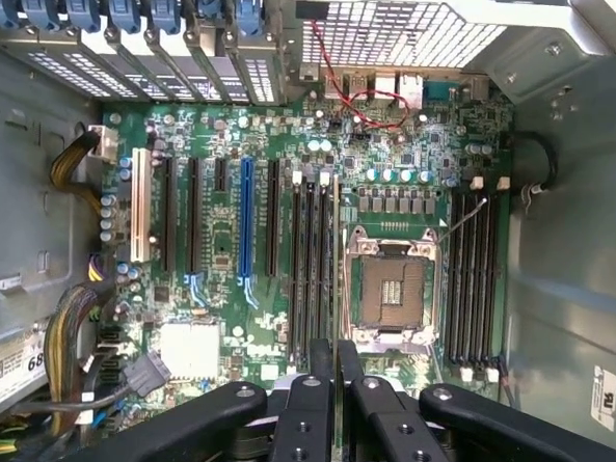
- Can you tell how far pixel (408, 433) is from the camera, in inches? Roughly is fine. Leave out the unit.
= 3
- Please tell me the depth of pixel (485, 263) as seen from the camera. (in inches) Roughly is fine. Leave out the unit.
= 13
- Depth of pixel (580, 361) from the viewer, in inches? Roughly is fine. Leave out the unit.
= 10
- How much is the distance from pixel (408, 433) to pixel (268, 181), in inches? Roughly is fine. Leave out the unit.
= 10
